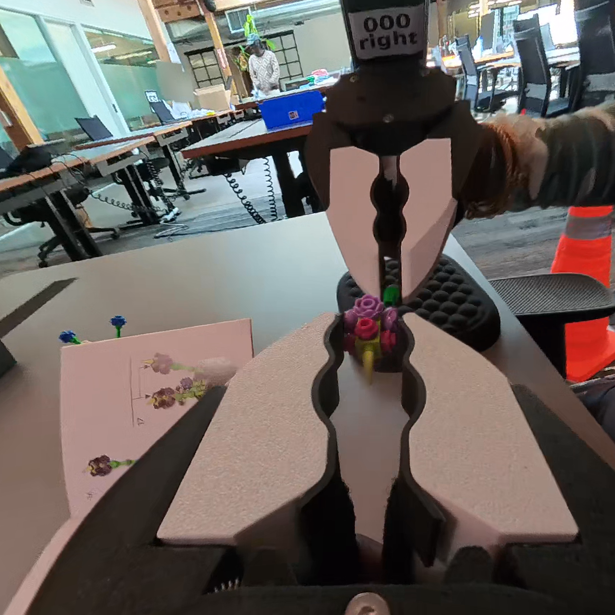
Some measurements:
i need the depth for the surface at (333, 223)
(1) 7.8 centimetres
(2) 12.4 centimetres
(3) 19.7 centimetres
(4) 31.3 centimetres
(3) 19.7 centimetres
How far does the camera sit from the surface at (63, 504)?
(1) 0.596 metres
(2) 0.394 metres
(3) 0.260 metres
(3) 0.260 metres
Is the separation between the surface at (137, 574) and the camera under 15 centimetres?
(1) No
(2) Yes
(2) Yes
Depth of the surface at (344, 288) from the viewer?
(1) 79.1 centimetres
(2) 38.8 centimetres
(2) 38.8 centimetres
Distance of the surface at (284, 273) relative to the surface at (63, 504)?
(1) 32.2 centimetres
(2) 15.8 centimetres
(1) 32.2 centimetres
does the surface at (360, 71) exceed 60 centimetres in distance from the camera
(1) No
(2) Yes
(1) No
